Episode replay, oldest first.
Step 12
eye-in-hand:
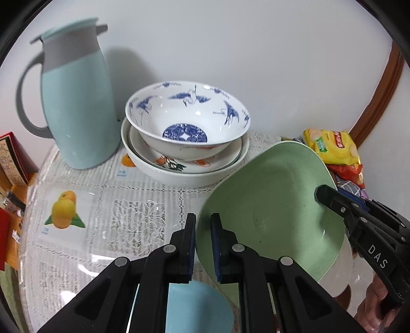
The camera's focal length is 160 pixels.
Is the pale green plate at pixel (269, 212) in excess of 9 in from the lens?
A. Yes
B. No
B
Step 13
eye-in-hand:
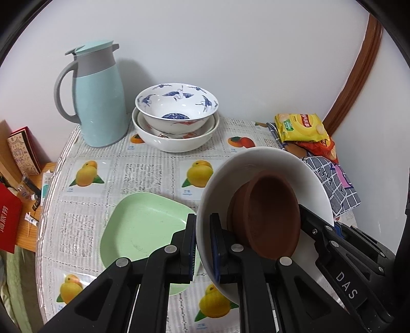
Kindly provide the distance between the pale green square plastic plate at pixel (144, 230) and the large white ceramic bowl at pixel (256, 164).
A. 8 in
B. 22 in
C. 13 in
A
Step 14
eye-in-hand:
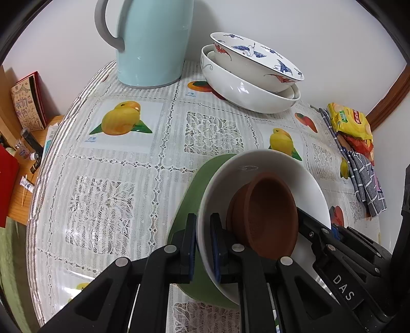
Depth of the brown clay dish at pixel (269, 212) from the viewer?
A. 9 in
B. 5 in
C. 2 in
B
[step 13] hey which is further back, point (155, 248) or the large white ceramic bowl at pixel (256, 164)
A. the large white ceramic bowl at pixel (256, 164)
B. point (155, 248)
B
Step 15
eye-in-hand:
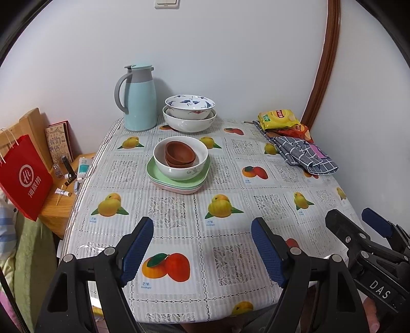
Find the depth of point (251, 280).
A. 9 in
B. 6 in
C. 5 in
A
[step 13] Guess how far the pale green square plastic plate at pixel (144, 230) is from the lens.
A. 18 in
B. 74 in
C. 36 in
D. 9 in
D
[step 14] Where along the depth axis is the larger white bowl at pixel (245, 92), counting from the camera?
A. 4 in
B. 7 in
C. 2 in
B
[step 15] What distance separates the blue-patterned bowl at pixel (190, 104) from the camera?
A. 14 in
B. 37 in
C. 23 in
C
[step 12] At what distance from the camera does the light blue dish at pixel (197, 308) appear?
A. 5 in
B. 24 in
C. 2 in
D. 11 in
A
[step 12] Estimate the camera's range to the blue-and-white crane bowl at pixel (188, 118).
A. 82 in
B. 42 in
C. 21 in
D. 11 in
D
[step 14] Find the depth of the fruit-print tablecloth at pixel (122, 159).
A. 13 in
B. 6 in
B
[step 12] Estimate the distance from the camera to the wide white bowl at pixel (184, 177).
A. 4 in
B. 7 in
B
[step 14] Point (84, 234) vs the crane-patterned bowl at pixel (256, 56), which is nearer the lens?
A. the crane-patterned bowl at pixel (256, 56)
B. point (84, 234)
B
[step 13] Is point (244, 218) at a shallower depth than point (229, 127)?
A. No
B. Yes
B
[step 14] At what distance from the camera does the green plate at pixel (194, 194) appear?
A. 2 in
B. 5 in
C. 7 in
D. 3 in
B
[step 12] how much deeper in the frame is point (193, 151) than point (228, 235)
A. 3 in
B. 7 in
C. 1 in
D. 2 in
A
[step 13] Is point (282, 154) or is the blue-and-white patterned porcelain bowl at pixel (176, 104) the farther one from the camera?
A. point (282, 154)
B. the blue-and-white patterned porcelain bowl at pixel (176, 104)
B
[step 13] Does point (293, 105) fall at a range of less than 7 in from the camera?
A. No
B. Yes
A
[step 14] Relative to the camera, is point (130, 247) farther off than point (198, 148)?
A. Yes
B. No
B
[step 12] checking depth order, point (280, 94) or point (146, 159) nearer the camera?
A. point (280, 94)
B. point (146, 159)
B
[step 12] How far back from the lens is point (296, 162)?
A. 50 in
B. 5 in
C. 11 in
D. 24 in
B
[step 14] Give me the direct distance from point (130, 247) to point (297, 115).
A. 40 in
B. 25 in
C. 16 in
C
